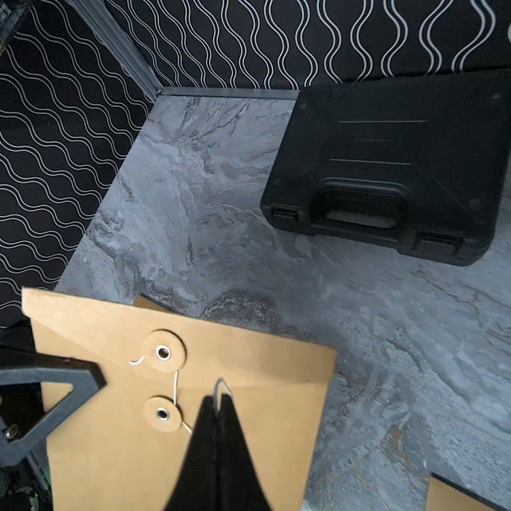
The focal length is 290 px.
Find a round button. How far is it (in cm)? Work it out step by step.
Pixel: (162, 414)
Edges: (149, 399), (176, 429)
Apparent size = sqrt((176 - 149)**2 + (429 - 399)**2) = 40 px
Physical size ~ 2.3 cm
Depth = focal length * physical size / apparent size = 290 * 2.3 / 40 = 16.7 cm
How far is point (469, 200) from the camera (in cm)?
26.8
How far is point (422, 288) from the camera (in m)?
0.32
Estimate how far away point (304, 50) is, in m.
0.45
